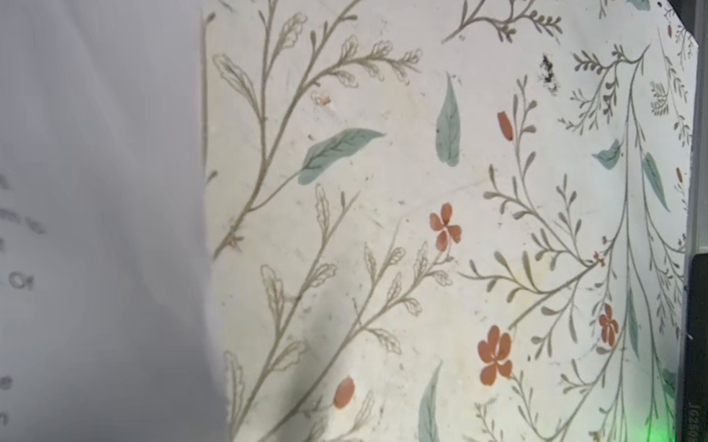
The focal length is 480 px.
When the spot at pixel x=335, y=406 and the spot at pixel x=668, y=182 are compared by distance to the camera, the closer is the spot at pixel x=335, y=406.
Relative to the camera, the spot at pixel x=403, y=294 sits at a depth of 5.9 inches.
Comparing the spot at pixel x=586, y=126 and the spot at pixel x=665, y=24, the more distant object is the spot at pixel x=665, y=24.
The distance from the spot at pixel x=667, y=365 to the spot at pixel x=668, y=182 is 3.7 inches.
